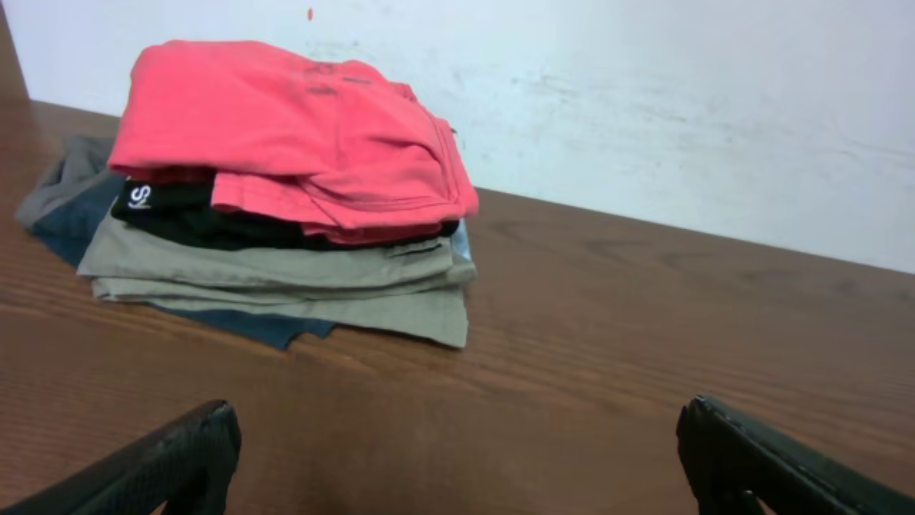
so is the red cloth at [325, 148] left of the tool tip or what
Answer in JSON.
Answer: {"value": true}
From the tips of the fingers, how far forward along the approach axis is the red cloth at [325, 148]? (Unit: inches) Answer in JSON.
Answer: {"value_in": 9.1}
